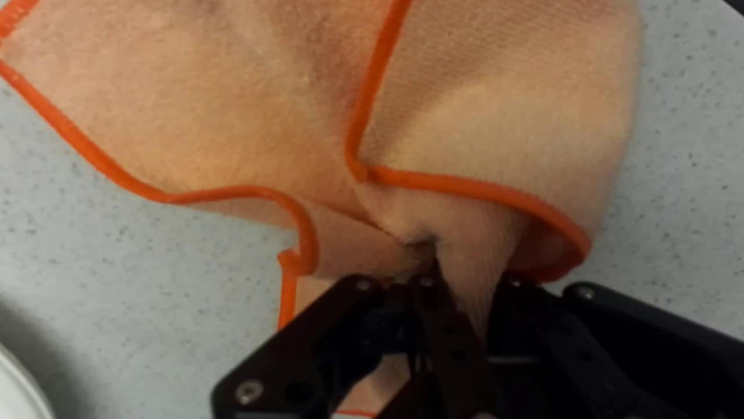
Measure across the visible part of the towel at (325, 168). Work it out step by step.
Real size ≈ 17.9 cm
Endpoints: (97, 168), (616, 168)
Size in the image = 616 − 97 = 519 px
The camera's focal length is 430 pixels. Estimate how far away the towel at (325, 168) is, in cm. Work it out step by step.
Distance from the camera = focal length × real size ÷ size in the image = 430 × 17.9 ÷ 519 = 14.8 cm
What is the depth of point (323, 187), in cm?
14.7
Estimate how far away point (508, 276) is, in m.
0.132
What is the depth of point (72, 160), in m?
0.147
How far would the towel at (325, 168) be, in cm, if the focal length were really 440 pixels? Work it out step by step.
Distance from the camera = focal length × real size ÷ size in the image = 440 × 17.9 ÷ 519 = 15.2 cm
